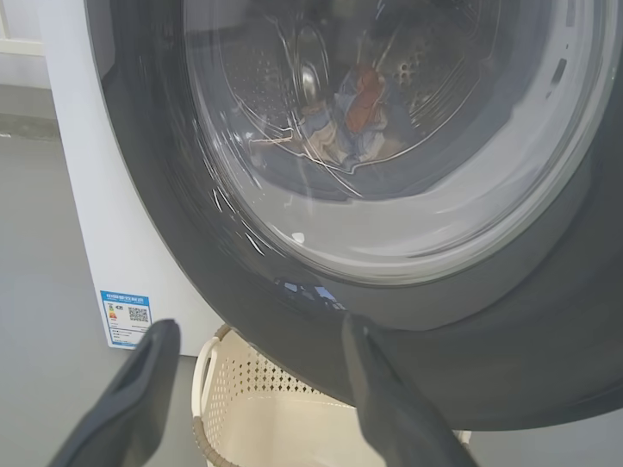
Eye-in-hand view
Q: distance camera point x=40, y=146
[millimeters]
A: Point x=40, y=146 sits about 1063 millimeters away.
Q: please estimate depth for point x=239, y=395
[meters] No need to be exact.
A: It's roughly 0.56 meters from the lens.
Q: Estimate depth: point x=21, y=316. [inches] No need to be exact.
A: The depth is 25 inches.
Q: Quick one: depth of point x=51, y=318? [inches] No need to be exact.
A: 25 inches.
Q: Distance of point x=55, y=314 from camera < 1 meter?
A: Yes.
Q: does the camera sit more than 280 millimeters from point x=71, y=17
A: Yes.
